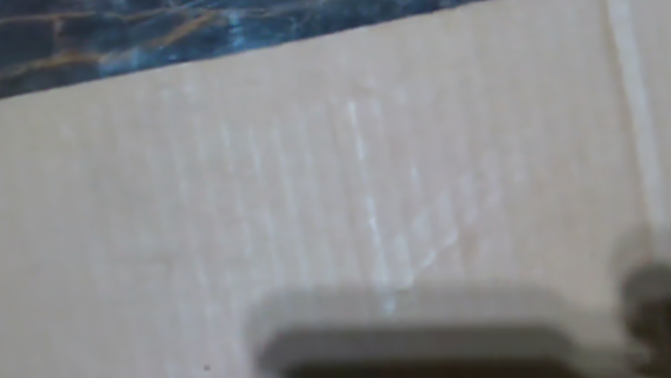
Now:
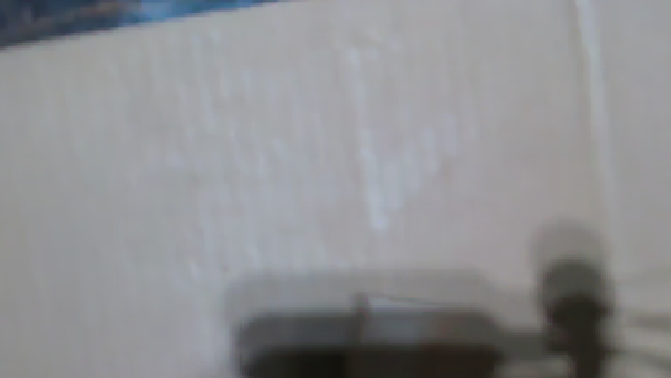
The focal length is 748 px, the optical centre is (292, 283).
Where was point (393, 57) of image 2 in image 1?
[399, 107]
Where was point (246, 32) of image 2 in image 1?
[225, 83]
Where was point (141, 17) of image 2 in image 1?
[103, 69]
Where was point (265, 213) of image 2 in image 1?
[252, 293]
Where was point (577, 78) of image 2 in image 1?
[620, 127]
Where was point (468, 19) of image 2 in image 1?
[486, 61]
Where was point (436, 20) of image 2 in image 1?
[449, 64]
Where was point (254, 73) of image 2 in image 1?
[235, 131]
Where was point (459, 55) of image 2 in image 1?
[477, 103]
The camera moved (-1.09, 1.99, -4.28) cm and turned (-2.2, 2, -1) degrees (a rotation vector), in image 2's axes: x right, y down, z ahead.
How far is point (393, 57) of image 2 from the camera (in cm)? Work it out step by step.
Match in image 1: (399, 107)
Lens distortion: small
Without the rotation = (399, 107) rotated by (2.2, -2, 1) degrees = (377, 79)
Disparity in y = 79 - 57 = 22 px
Pixels from centre = 79 - 283 = -204 px
Depth = (focal length * move down - pixels from centre * move ahead) / disparity = (748 * 1.99 - (-204) * (-4.28)) / 22 = (1488.52 - 873.12) / 22 = 615.4 / 22 = 28.0 cm
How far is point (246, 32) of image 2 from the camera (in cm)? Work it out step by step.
Match in image 1: (225, 83)
Lens distortion: small
Without the rotation = (225, 83) rotated by (2.2, -2, 1) degrees = (201, 50)
Disparity in x = 201 - 246 = -45 px
Pixels from centre = 201 - 292 = -91 px
Depth = (focal length * move right - pixels from centre * move ahead) / disparity = (748 * (-1.09) - (-91) * (-4.28)) / (-45) = (-815.32 - 389.48) / (-45) = -1204.8 / (-45) = 26.8 cm
